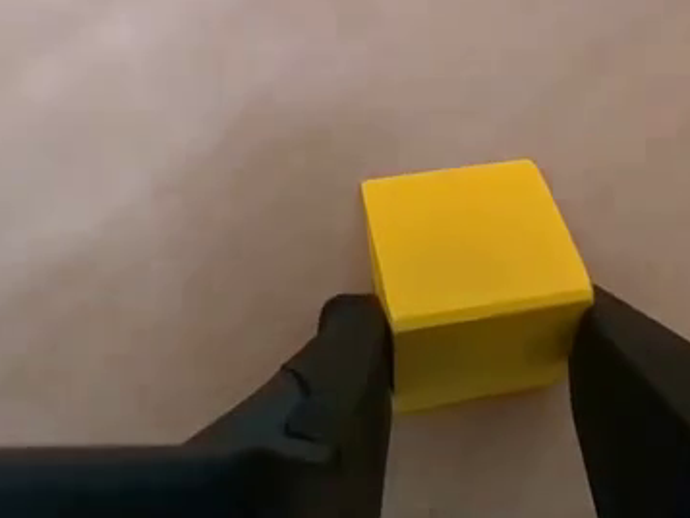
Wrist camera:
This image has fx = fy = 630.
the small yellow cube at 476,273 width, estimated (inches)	1
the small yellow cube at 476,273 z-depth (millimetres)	87
